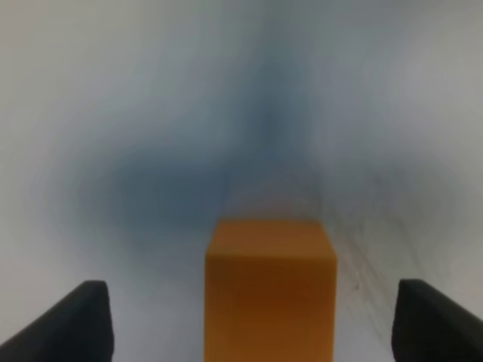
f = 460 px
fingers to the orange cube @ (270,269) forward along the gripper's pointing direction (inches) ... 0.6
